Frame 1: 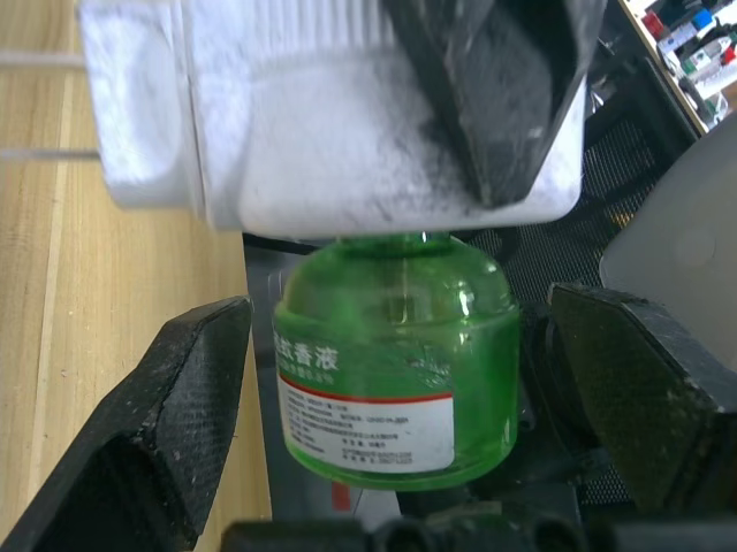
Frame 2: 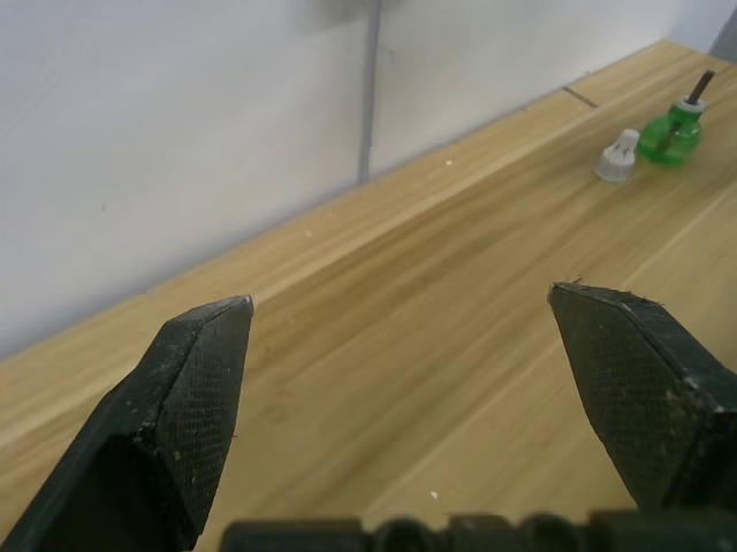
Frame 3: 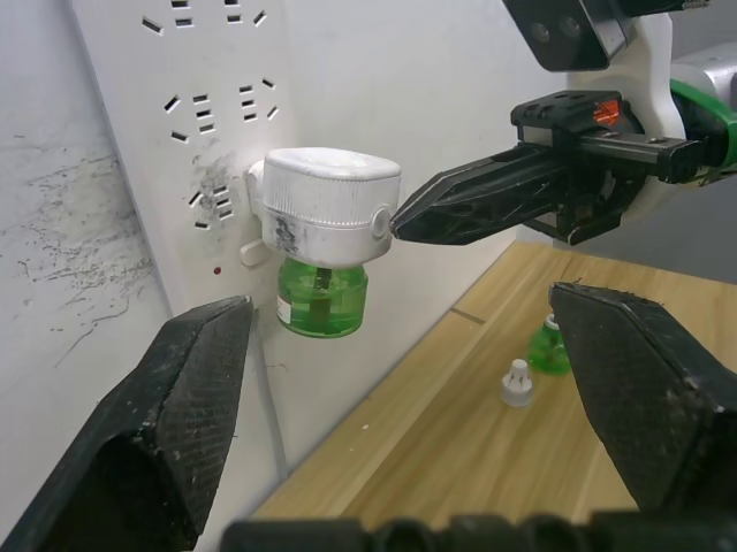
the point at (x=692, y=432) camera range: 61 mm
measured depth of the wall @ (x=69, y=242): 193 mm
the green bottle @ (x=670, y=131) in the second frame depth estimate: 397 mm
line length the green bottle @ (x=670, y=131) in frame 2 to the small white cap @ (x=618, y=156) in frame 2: 60 mm
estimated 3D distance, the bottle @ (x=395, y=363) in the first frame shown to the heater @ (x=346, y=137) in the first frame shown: 35 mm
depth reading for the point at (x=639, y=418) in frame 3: 72 mm
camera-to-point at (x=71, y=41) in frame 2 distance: 227 mm
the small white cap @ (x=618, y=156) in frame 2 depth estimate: 385 mm
